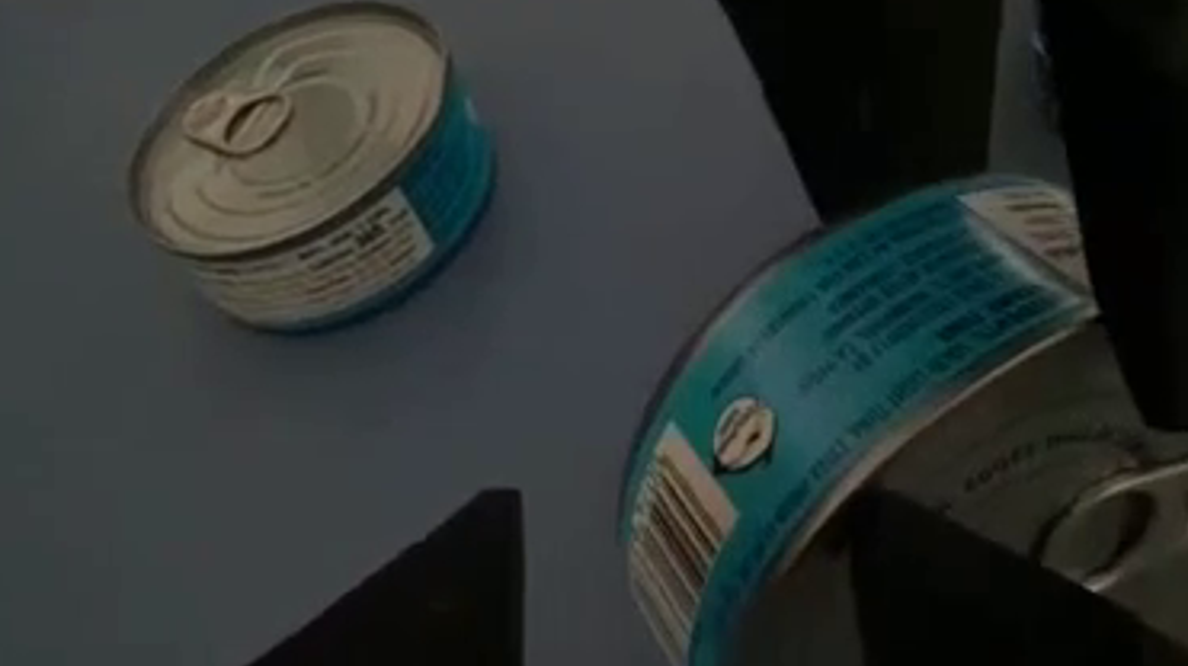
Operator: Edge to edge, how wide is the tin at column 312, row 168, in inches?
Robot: approx. 3.1 in
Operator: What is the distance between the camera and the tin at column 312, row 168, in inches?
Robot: approx. 9.4 in
